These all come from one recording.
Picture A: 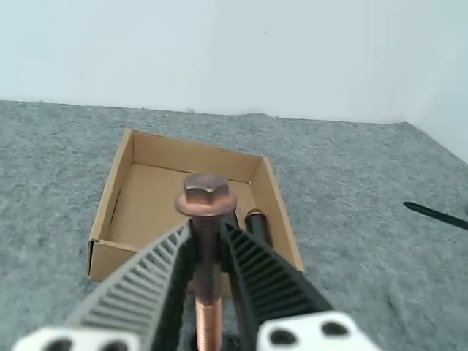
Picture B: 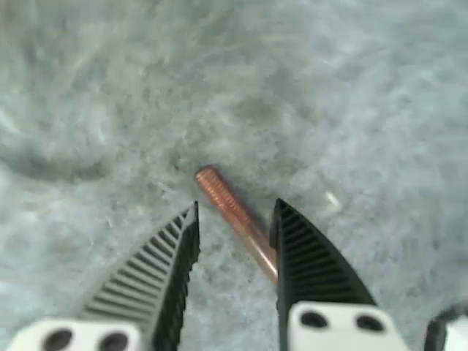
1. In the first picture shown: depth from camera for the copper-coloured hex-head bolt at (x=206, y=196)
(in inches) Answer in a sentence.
The camera is separated from the copper-coloured hex-head bolt at (x=206, y=196) by 4.3 inches.
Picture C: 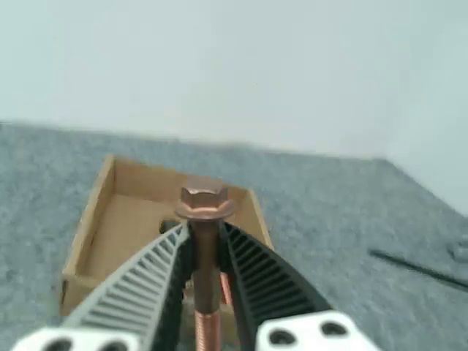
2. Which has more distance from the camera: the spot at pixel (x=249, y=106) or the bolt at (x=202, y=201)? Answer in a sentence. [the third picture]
Between the bolt at (x=202, y=201) and the spot at pixel (x=249, y=106), the more distant from the lens is the spot at pixel (x=249, y=106).
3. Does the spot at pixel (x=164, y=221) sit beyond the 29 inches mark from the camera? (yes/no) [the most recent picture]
no
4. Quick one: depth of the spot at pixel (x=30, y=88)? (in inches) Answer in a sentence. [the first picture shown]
The spot at pixel (x=30, y=88) appears at a camera distance of 17.0 inches.
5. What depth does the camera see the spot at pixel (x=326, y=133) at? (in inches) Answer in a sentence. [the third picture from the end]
The camera sees the spot at pixel (x=326, y=133) at a depth of 22.3 inches.
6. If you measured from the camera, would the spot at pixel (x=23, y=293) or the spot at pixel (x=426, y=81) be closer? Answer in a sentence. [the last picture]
When the spot at pixel (x=23, y=293) and the spot at pixel (x=426, y=81) are compared by distance to the camera, the closer is the spot at pixel (x=23, y=293).
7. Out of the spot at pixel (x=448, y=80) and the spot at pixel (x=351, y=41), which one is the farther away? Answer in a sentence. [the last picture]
Measured from the camera, the farther of the spot at pixel (x=448, y=80) and the spot at pixel (x=351, y=41) is the spot at pixel (x=448, y=80).
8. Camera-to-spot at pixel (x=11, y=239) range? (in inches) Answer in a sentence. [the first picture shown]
The distance between the lens and the spot at pixel (x=11, y=239) is 10.2 inches.
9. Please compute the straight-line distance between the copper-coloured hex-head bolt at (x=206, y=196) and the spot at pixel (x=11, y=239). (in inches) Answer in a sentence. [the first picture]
The Euclidean distance from the copper-coloured hex-head bolt at (x=206, y=196) to the spot at pixel (x=11, y=239) measures 9.0 inches.
